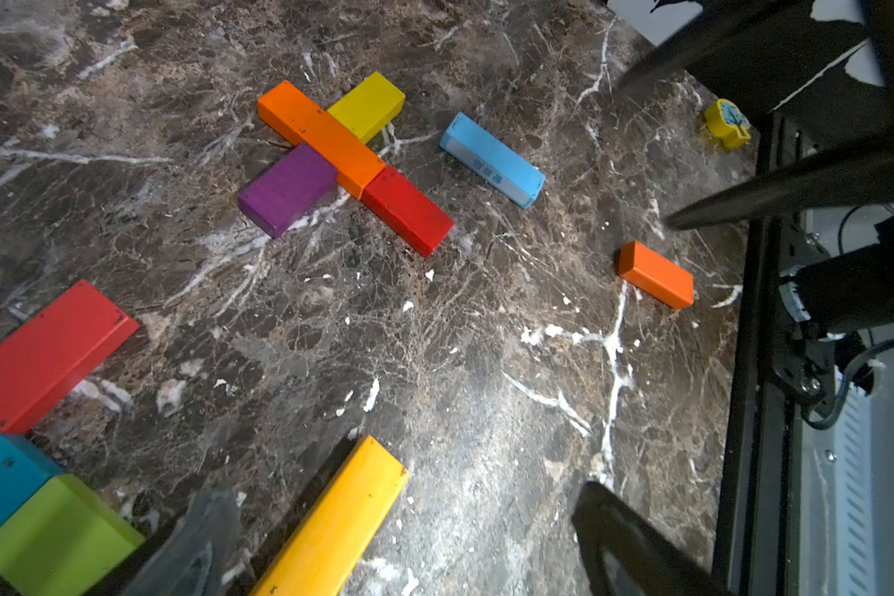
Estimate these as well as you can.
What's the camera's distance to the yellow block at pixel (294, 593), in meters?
0.15m.
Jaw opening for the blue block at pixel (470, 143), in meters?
0.03m.
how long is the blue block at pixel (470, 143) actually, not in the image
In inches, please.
3in.
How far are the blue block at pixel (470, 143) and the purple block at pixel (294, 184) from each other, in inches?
6in.
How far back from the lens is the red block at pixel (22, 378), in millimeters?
148mm.
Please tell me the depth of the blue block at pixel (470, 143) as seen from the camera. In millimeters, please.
272mm.
